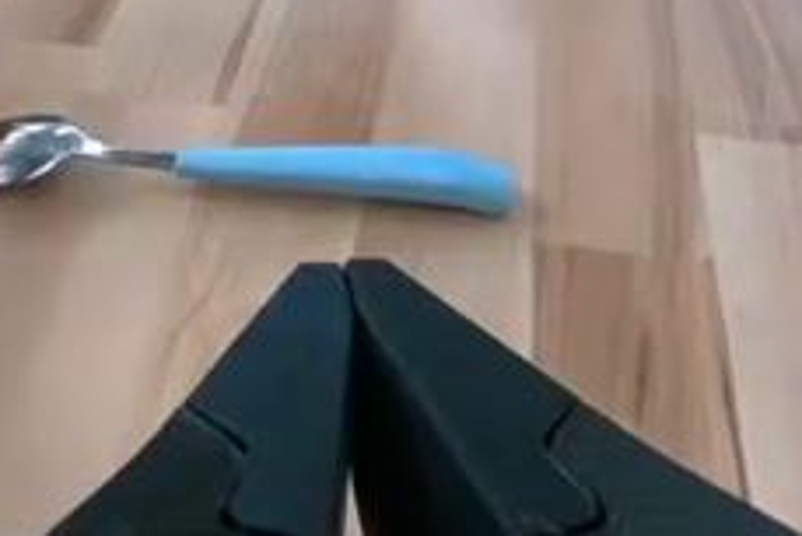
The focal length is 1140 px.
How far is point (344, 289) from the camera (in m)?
0.098
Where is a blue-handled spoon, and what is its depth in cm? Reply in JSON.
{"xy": [19, 148], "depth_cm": 31.0}
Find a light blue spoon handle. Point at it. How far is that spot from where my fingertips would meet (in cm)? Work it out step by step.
Where the fingertips would meet: at (354, 317), depth ≈ 11.0 cm
Light blue spoon handle: at (376, 173), depth ≈ 29.0 cm
Forward = object depth - fingertip depth = 29.0 - 11.0 = 18.0 cm
Right of the fingertips ≈ 2.2 cm
Down from the fingertips ≈ -0.5 cm
Distance = √(forward² + right² + down²) = √(18.0² + 2.2² + (-0.5)²) = 18.1 cm
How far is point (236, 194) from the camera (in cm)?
30.1
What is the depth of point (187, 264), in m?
0.282
